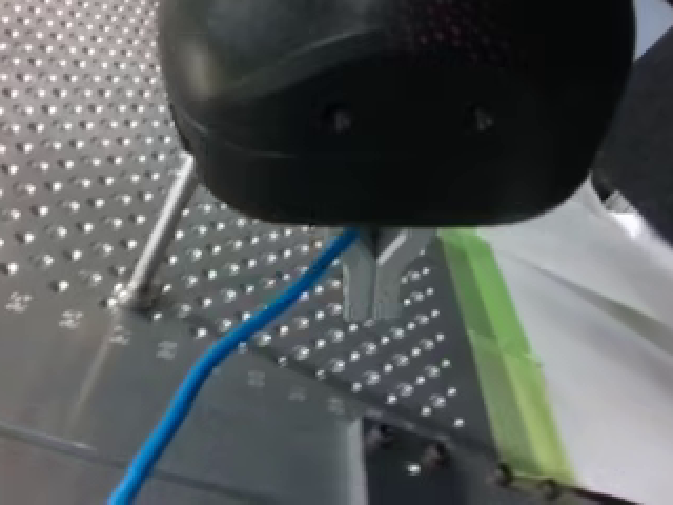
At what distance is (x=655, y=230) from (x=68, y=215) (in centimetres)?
71.8

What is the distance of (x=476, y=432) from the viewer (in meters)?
0.326

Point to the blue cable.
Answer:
[219, 358]

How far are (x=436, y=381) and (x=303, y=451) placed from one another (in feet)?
0.341

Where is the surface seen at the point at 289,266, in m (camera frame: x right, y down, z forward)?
(-0.026, 0.007, 0.348)

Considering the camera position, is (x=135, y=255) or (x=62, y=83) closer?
(x=135, y=255)

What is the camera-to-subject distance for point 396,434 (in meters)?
0.288

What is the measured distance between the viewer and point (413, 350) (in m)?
0.350

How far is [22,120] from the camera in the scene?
0.324 metres

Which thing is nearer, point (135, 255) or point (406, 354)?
point (135, 255)

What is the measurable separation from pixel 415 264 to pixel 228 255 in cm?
14.1

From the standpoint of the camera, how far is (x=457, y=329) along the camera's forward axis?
388 mm

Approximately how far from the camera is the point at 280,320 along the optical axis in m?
0.313

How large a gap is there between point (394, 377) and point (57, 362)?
16.2cm

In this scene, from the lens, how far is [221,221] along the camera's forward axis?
34.7 centimetres

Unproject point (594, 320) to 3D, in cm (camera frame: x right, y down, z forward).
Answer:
(20.1, 5.4, 50.3)

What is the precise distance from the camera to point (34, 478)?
0.656 ft

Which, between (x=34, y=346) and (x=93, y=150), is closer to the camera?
(x=34, y=346)
